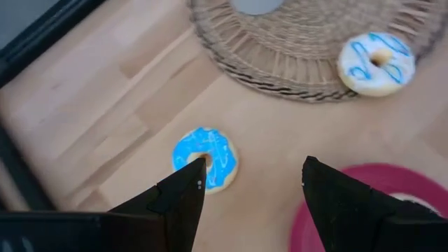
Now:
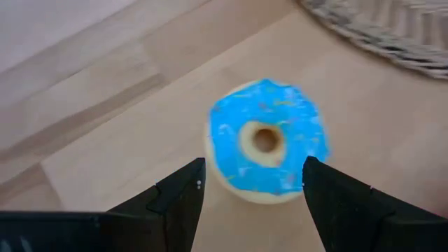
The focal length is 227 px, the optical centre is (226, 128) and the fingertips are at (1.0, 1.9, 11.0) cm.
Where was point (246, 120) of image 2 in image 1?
[189, 153]
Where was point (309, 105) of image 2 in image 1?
[222, 139]
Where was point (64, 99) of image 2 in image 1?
[103, 153]
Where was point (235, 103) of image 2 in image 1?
[183, 144]
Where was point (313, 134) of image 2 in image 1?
[225, 155]
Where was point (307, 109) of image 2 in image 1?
[220, 142]
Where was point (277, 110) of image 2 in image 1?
[205, 144]
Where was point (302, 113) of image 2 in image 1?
[218, 144]
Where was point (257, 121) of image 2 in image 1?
[196, 152]
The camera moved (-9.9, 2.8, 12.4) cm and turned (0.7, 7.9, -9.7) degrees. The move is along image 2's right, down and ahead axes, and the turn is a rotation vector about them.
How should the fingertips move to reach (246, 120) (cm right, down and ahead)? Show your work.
Same point in image 1: (189, 153)
Lens distortion: small
With the camera's turn undone = (189, 153) rotated by (-0.7, -7.9, 9.7) degrees = (152, 147)
Disparity in x = 152 − 246 = -94 px
Pixels from centre = 152 − 226 = -74 px
Depth = (focal length × move right − pixels from centre × move ahead) / disparity = (227 × (-9.9) − (-74) × 12.4) / (-94) = (-2247.3 − (-917.6)) / (-94) = -1329.7 / (-94) = 14.1 cm
Right of the camera = (x − centre x) × depth / focal length = (246 − 226) × 14.1 / 227 = 1.2 cm
Down from the camera = (y − centre y) × depth / focal length = (120 − 128) × 14.1 / 227 = -0.5 cm
Offset = (right, down, depth) − fingertips = (1.2, -0.5, 14.1) − (1.0, 1.9, 11.0) = (0.2, -2.4, 3.1) cm
If I closed now, would that point be between the fingertips? no
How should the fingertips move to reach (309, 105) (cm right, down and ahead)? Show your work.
Same point in image 1: (222, 139)
Lens distortion: small
With the camera's turn undone = (222, 139) rotated by (-0.7, -7.9, 9.7) degrees = (188, 138)
Disparity in x = 188 − 309 = -121 px
Pixels from centre = 188 − 226 = -38 px
Depth = (focal length × move right − pixels from centre × move ahead) / disparity = (227 × (-9.9) − (-38) × 12.4) / (-121) = (-2247.3 − (-471.2)) / (-121) = -1776.1 / (-121) = 14.7 cm
Right of the camera = (x − centre x) × depth / focal length = (309 − 226) × 14.7 / 227 = 5.4 cm
Down from the camera = (y − centre y) × depth / focal length = (105 − 128) × 14.7 / 227 = -1.5 cm
Offset = (right, down, depth) − fingertips = (5.4, -1.5, 14.7) − (1.0, 1.9, 11.0) = (4.4, -3.4, 3.7) cm
If I closed now, would that point be between the fingertips? no
